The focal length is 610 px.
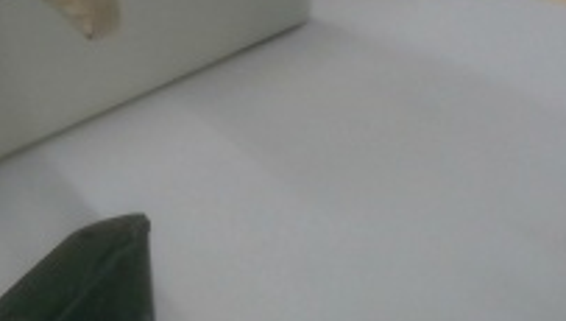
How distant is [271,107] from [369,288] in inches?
6.06

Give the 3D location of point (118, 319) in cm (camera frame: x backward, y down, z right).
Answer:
(-8.0, 2.1, -2.2)

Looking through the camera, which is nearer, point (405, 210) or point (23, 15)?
point (405, 210)

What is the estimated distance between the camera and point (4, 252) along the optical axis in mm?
310

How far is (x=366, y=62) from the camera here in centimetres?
39.8

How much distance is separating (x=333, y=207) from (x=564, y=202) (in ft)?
0.355

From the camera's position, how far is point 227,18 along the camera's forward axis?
414 millimetres

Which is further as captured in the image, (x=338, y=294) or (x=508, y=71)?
(x=508, y=71)

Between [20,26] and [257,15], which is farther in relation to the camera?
[257,15]

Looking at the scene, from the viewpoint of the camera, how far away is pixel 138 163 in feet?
1.149

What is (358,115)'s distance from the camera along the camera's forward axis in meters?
0.353

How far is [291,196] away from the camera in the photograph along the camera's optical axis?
30.7 cm

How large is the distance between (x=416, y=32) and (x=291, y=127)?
0.426 ft

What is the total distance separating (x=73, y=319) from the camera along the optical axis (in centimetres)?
6.9

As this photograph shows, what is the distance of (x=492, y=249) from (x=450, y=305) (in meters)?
0.036

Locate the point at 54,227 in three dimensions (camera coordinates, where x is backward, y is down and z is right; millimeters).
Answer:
(-319, 35, -118)

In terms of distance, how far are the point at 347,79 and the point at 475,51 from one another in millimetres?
85

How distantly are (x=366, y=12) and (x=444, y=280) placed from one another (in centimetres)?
26.0

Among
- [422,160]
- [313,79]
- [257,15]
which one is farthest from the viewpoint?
[257,15]

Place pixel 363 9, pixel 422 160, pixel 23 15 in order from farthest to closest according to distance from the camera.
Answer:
pixel 363 9
pixel 23 15
pixel 422 160

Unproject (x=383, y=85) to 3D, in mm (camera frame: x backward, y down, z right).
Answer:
(-375, -46, 62)

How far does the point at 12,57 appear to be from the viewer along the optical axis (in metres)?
0.350

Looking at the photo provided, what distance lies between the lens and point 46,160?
0.369 meters
